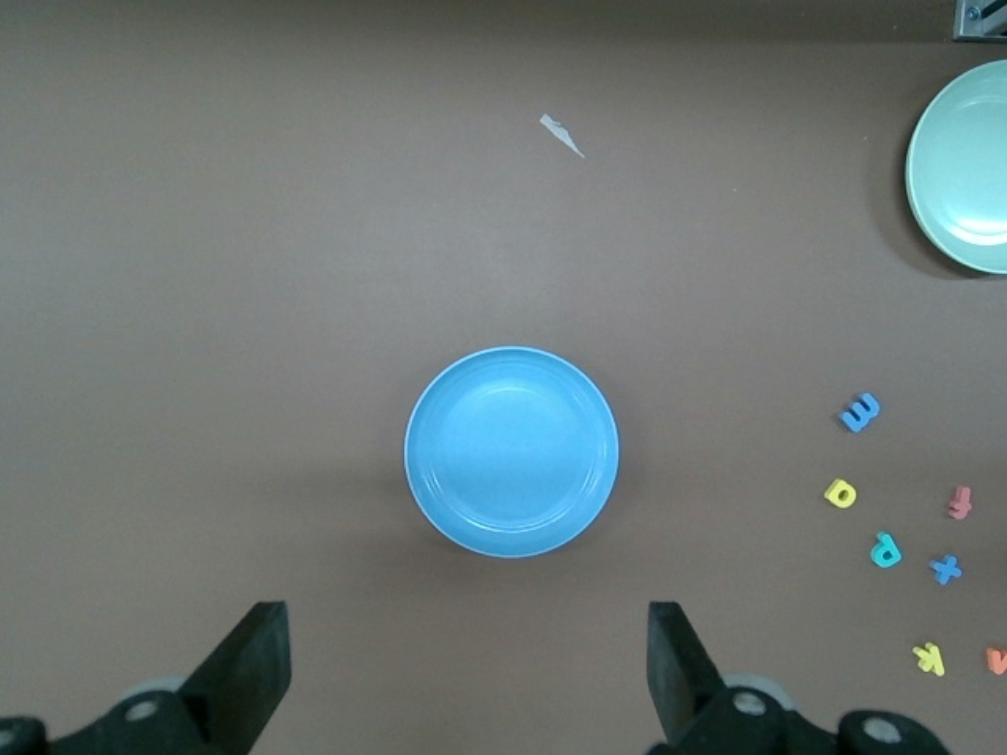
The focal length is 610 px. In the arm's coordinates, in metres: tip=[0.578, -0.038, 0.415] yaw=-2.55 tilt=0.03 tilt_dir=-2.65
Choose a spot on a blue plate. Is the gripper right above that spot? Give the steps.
Blue plate: pixel (512, 439)
Going straight down, the gripper lands at: (483, 410)
Error right in the image: about 0.026 m
Error up in the image: about -0.029 m
Image right, in the arm's axes = (cos(yaw), sin(yaw)) = (cos(-2.55), sin(-2.55)) = (-0.830, -0.558)
Image up, in the arm's axes = (-sin(yaw), cos(yaw)) = (0.558, -0.830)
Move = error right * image right + error up * image up = 0.026 * (-0.830, -0.558) + (-0.029) * (0.558, -0.830) = (-0.038, 0.010) m
Goal = tip + move = (0.578, -0.038) + (-0.038, 0.010) = (0.540, -0.028) m
Distance to move = sqrt((-0.038)^2 + 0.010^2) = 0.039 m
Lined up (within 0.02 m)? 0.039 >= 0.02, so no
